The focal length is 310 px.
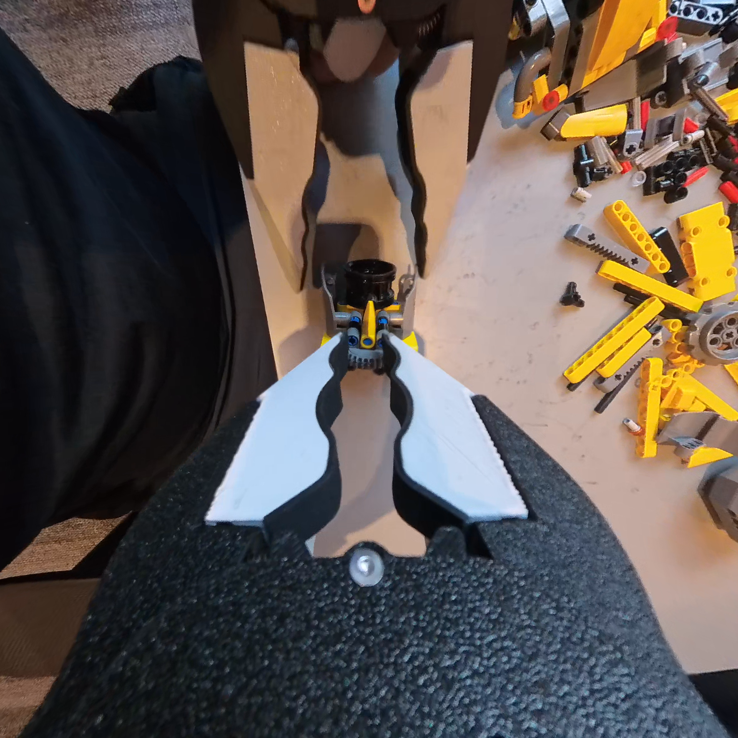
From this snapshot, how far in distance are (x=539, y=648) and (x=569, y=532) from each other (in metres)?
0.025

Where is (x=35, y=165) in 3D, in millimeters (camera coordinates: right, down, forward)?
(-185, -113, 172)

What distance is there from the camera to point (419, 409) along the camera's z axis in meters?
0.092

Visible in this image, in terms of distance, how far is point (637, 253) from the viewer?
199 millimetres

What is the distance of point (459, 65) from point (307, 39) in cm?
5.6

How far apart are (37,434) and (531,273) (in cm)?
30.7

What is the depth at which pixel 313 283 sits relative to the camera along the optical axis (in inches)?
7.96

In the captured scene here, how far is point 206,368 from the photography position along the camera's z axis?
28.7cm

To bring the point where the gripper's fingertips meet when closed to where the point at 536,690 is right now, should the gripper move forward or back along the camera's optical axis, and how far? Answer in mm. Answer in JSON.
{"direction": "back", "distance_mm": 113}

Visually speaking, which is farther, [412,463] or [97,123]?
[97,123]

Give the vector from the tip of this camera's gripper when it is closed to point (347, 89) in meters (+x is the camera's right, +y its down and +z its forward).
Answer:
(-0.012, -0.151, 0.030)

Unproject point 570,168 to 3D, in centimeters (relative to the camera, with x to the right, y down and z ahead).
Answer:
(12.5, -12.4, 19.2)

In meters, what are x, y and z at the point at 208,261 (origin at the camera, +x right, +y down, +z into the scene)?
(-0.148, -0.098, 0.284)

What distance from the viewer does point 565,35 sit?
14.7cm

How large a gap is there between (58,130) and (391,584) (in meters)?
0.289

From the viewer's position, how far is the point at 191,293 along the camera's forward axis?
266 mm

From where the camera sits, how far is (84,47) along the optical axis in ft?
2.480

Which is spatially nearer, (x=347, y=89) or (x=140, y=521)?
(x=140, y=521)

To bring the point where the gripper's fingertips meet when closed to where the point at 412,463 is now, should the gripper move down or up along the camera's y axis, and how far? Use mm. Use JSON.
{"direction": "down", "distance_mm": 37}

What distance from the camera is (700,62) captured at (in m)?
0.162

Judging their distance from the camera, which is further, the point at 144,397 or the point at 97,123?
the point at 97,123

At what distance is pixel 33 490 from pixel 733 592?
0.501 m

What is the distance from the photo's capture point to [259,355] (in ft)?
0.989

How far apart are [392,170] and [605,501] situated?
0.910 ft

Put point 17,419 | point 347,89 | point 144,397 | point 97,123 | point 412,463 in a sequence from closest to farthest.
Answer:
point 412,463
point 17,419
point 347,89
point 144,397
point 97,123

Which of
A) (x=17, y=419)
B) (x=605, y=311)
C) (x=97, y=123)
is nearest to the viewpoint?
(x=17, y=419)

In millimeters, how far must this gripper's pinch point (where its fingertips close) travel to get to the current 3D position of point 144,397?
186
